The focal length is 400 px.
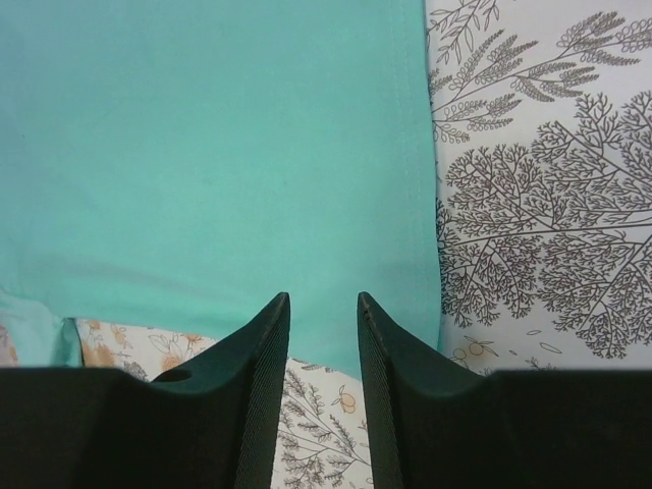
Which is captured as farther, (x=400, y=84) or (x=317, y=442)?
(x=317, y=442)

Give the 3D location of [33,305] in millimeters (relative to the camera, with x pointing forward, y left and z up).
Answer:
(436, 323, -62)

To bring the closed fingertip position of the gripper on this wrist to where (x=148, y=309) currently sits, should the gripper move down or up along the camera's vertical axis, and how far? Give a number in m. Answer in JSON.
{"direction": "down", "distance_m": 0.030}

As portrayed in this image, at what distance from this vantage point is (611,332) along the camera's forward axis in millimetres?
166

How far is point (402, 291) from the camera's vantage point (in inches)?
8.27

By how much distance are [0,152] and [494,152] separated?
451mm

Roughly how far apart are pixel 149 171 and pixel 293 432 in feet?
0.695

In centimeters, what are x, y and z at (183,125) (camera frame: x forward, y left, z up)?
(25.8, 9.2, 8.0)

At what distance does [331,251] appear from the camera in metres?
0.226

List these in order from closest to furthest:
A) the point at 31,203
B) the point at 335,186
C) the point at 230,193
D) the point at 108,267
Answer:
the point at 335,186 < the point at 230,193 < the point at 108,267 < the point at 31,203

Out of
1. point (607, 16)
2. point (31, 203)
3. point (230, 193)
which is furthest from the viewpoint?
point (31, 203)

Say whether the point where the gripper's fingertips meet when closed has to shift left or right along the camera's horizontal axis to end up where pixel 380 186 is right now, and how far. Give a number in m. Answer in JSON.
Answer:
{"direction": "right", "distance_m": 0.029}

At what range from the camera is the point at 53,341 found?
0.427 metres

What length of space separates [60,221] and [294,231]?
0.260 m

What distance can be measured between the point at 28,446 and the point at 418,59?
0.620 feet

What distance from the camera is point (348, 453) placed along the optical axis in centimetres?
25.9

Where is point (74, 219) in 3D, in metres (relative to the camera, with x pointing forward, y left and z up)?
(0.351, 0.222, 0.026)

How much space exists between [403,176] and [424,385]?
141 millimetres

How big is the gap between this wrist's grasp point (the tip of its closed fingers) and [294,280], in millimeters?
96

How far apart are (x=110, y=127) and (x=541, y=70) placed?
28.3 cm

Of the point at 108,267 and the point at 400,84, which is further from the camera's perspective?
the point at 108,267

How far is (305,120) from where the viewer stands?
214mm

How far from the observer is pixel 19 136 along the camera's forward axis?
0.363m

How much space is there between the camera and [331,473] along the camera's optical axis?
0.271 m

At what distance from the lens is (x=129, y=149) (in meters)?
0.290

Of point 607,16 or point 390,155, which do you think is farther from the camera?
point 390,155

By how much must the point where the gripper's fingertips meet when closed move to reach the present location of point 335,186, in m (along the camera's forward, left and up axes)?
(0.065, -0.006, 0.052)
